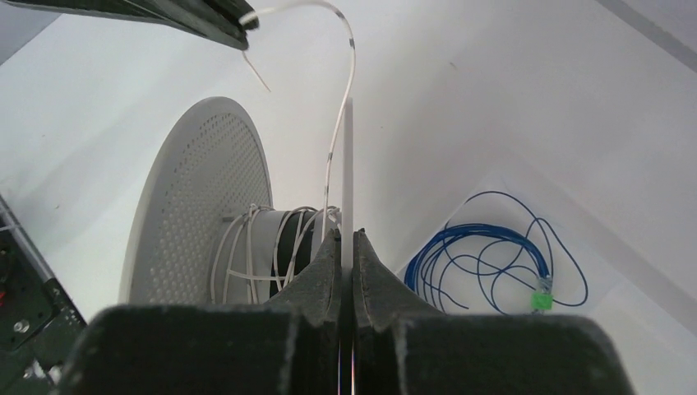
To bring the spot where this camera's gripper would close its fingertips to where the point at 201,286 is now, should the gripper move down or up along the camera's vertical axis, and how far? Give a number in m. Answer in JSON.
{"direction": "down", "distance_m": 0.018}

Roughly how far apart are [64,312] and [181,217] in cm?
42.0

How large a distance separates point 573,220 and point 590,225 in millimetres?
18

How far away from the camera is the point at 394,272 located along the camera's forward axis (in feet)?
1.253

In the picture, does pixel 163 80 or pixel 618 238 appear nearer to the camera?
pixel 618 238

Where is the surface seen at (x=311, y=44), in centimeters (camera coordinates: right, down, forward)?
(-5.1, -19.3, 44.5)

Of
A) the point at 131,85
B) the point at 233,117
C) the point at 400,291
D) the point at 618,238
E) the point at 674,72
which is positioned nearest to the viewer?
the point at 400,291

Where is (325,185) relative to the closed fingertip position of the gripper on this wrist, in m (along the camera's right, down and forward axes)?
(-0.028, -0.031, 0.254)

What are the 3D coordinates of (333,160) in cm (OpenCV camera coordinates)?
(-2.1, -4.3, 41.3)

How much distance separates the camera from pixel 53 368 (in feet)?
1.308

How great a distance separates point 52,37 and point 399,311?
645 millimetres

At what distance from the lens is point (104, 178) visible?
1.446 ft

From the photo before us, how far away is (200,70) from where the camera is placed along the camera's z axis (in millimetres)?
456

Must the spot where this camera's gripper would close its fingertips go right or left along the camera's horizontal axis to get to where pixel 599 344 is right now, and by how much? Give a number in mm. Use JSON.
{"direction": "right", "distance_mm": 24}

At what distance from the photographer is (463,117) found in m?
0.406

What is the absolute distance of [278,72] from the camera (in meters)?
0.443

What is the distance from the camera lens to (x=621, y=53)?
40.0 centimetres

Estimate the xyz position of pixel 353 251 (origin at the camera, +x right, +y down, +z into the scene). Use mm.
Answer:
(0, 18, 116)

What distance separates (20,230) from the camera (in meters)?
0.437

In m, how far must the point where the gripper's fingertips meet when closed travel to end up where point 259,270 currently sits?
0.043

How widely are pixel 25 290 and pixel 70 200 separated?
0.372 feet

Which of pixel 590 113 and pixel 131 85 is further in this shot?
pixel 131 85

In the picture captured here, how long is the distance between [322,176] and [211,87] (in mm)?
189

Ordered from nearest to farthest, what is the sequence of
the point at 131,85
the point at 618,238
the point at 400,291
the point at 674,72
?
the point at 400,291, the point at 618,238, the point at 674,72, the point at 131,85

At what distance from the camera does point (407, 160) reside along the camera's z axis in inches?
15.88

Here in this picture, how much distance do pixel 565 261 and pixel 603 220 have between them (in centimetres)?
6.0

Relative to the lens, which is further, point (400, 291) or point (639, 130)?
point (639, 130)
